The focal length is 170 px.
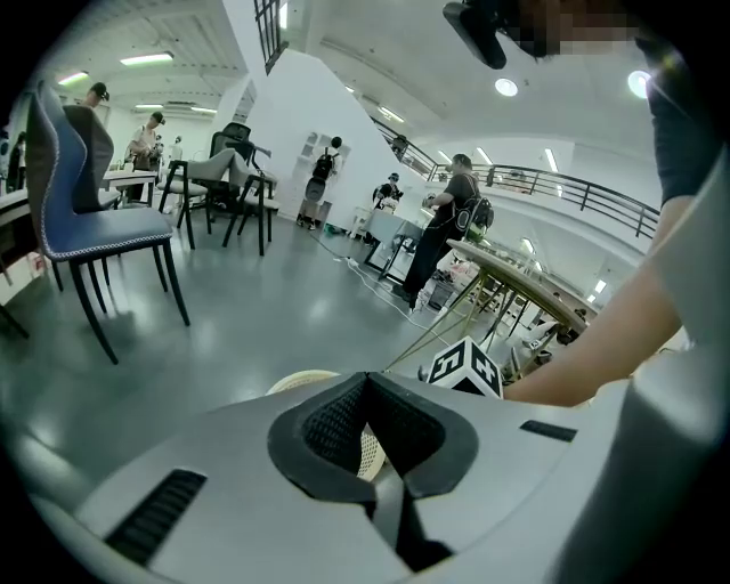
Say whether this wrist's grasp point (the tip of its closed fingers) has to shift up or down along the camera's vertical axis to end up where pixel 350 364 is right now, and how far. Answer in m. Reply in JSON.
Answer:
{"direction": "down", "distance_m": 0.337}

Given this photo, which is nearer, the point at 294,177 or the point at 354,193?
the point at 294,177

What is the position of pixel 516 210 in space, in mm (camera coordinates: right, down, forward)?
(3885, -2007, 3395)

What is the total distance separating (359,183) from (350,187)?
280 millimetres

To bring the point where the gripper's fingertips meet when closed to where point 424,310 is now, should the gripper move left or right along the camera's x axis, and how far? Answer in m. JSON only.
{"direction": "right", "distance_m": 0.686}

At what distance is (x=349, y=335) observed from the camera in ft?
3.388

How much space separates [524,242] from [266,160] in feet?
23.575

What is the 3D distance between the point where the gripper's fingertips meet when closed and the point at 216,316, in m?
0.954

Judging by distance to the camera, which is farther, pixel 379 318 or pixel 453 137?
pixel 453 137

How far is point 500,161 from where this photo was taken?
17.812ft

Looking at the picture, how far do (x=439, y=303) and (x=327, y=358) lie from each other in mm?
1910

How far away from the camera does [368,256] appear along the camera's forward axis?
2508 millimetres

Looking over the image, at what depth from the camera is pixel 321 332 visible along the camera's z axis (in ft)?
3.120

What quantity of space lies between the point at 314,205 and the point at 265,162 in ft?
4.027

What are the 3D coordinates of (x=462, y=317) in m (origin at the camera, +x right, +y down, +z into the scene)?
(1.486, 0.453, 2.425)

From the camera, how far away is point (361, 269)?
2.285 meters

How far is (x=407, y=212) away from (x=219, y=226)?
7.066 m

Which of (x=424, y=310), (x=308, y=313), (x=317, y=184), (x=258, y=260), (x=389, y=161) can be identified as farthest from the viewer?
(x=389, y=161)

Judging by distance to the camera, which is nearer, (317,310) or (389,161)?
(317,310)

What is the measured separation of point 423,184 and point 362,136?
155.26 inches

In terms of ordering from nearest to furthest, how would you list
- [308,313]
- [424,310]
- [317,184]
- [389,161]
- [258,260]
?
1. [308,313]
2. [258,260]
3. [424,310]
4. [317,184]
5. [389,161]

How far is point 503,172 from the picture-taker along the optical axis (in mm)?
3950

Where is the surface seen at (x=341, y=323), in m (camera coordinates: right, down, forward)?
(-0.155, 0.231, 1.111)

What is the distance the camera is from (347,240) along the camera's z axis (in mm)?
3795

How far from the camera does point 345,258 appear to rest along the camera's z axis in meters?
2.408

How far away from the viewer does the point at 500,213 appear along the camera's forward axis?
13.586ft

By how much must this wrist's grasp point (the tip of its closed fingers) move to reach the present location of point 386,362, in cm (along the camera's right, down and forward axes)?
(11.2, 37.6, 84.2)
